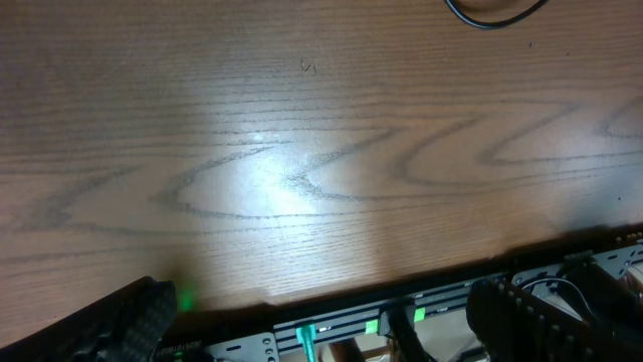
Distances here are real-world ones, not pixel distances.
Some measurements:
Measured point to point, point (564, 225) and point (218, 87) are 17.8 in apart.
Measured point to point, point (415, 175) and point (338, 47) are 5.7 in apart.
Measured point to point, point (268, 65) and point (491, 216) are 11.9 in apart.
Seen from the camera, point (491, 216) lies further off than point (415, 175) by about 2.3 in.
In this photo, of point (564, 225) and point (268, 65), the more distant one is point (564, 225).
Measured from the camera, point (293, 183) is 11.5 in away.
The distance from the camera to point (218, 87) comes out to 9.3 in.
